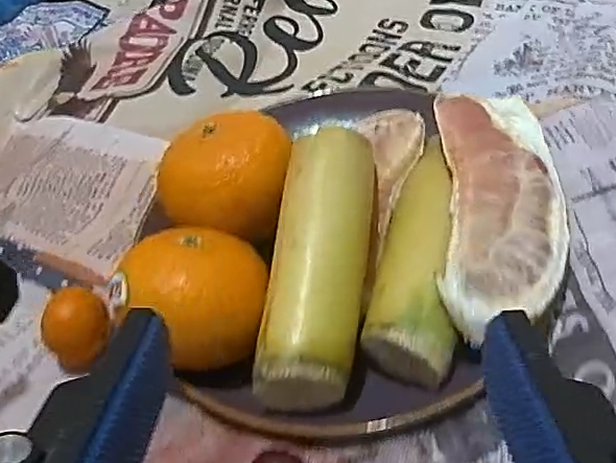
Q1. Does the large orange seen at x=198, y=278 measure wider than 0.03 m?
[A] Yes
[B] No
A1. [A] Yes

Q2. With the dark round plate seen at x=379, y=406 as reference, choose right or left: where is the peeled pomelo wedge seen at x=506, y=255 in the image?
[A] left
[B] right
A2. [B] right

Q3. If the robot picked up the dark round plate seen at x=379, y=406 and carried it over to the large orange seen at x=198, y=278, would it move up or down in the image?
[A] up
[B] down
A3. [A] up

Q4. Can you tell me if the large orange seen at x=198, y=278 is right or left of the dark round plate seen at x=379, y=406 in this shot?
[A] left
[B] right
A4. [A] left

